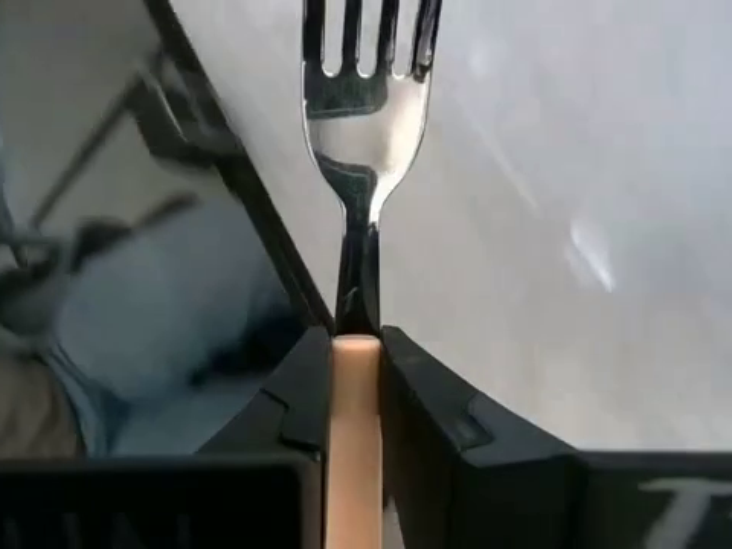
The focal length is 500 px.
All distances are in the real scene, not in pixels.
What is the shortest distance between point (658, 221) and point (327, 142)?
14.8 centimetres

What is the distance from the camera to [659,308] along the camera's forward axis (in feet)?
0.63

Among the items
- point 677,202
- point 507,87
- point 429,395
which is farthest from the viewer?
point 507,87

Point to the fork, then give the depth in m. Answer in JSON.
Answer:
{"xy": [362, 92], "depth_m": 0.095}

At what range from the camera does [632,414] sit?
7.81 inches

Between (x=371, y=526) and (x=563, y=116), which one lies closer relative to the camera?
(x=371, y=526)

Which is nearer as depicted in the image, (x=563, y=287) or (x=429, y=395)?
(x=429, y=395)

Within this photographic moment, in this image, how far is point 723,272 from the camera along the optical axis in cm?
18.3

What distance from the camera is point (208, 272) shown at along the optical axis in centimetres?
31.1

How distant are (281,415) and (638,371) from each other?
173 mm

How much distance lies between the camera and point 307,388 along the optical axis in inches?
2.99

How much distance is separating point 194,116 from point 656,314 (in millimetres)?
232

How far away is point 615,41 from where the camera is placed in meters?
0.20

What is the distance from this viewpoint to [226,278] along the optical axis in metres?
0.30

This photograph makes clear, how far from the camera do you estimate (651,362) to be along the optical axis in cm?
19.4

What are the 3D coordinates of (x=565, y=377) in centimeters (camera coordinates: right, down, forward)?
(8.0, 4.2, 20.9)

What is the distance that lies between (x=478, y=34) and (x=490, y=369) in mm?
145

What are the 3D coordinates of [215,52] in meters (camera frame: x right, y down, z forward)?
(-0.090, -0.133, 0.290)
